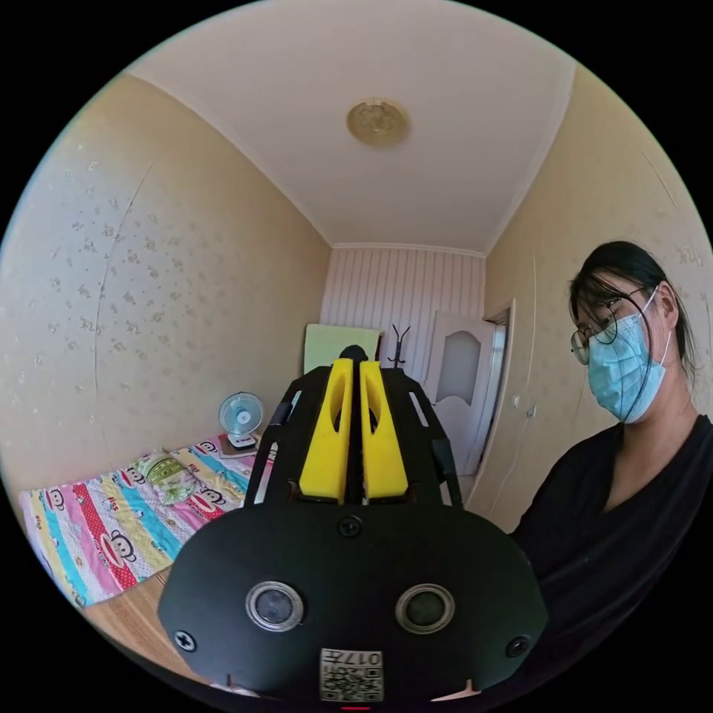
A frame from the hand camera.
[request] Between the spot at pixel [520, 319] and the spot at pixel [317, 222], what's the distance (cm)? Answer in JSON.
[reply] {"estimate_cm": 273}
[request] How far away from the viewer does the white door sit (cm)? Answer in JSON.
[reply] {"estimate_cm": 254}
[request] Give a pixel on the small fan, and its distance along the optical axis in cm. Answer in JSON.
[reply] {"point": [240, 414], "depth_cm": 150}
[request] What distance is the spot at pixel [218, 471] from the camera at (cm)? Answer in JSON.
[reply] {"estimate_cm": 118}
